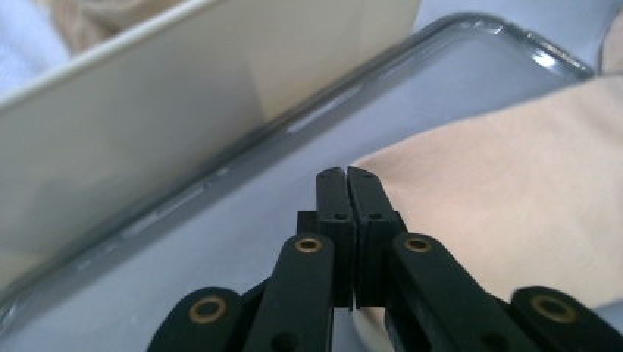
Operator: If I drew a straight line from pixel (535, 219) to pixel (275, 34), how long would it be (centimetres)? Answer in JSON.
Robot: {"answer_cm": 11.6}
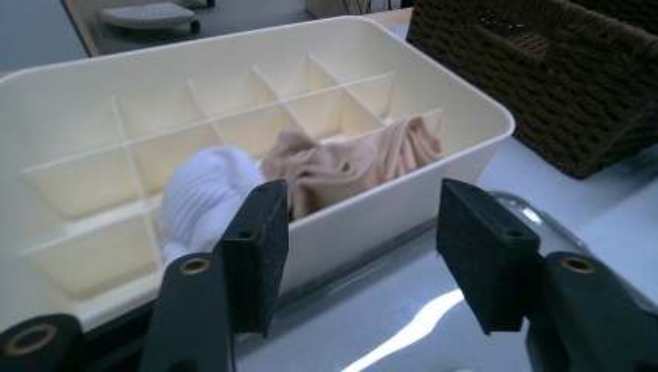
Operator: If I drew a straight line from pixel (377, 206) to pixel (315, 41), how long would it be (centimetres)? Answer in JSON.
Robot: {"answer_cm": 20.3}
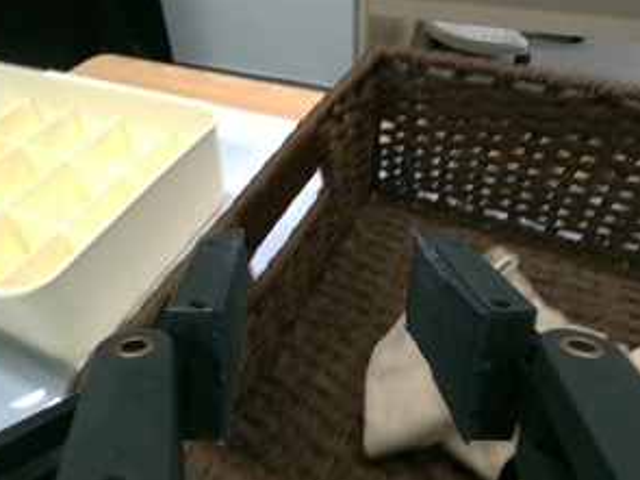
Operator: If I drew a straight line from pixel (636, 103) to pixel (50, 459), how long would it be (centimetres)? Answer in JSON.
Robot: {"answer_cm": 29.7}
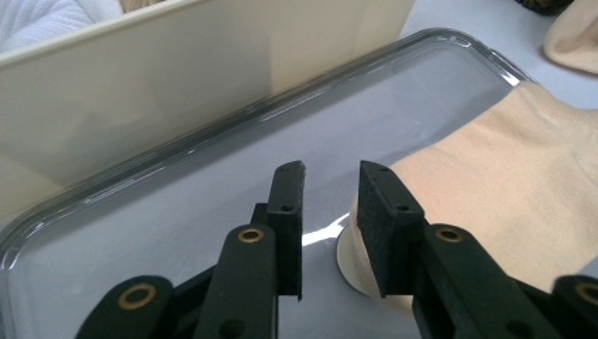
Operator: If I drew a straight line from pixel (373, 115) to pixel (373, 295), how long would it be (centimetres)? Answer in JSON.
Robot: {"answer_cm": 10.0}
